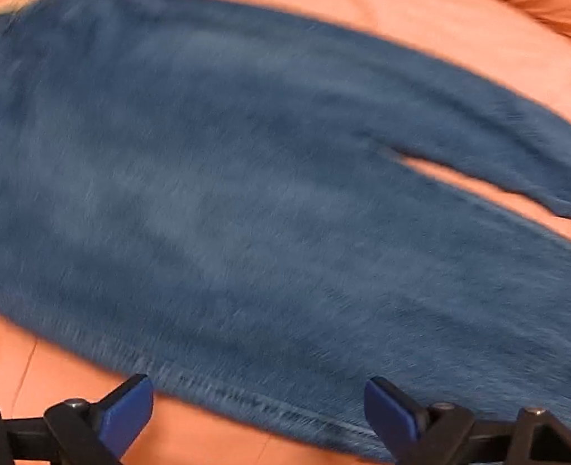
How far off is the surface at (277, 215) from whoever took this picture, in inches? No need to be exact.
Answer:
11in
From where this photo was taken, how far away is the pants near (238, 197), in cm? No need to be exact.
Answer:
28cm
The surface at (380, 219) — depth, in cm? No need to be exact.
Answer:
29cm
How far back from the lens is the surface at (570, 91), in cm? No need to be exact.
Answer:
51cm
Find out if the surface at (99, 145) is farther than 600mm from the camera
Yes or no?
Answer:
no
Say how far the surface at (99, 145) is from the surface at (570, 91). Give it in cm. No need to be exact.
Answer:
65cm
